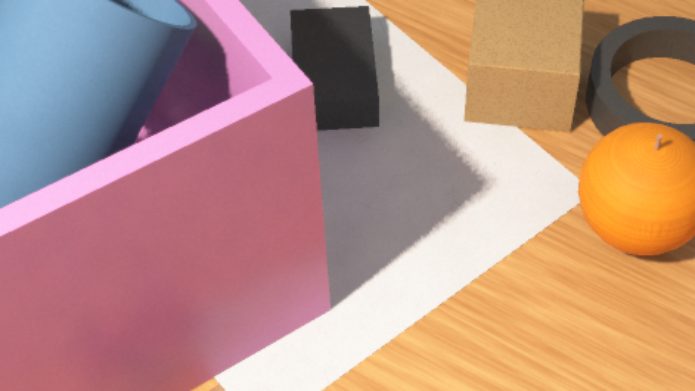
checking depth order, point column 174, row 334 or the block located at column 338, row 65 nearer the camera?
Options: point column 174, row 334 | the block located at column 338, row 65

point column 174, row 334

Please report the distance between the lens and the box located at column 524, row 56.
Options: 315mm | 1391mm | 662mm

662mm

Find the depth of point column 576, row 12.
Options: 388mm | 683mm

683mm

How far does point column 598, row 152 lie from the point of view of this shot?
Options: 612mm | 157mm | 310mm | 1208mm

612mm

At what distance from the camera does point column 53, row 223 appear?
Options: 2532mm | 807mm | 1430mm | 456mm

456mm

Would point column 320, row 120 be more than 1400mm from the camera in this shot?
Options: No | Yes

No

Looking at this photo, what's the depth of point column 47, row 121?
Options: 1690mm | 3148mm | 907mm | 487mm

487mm

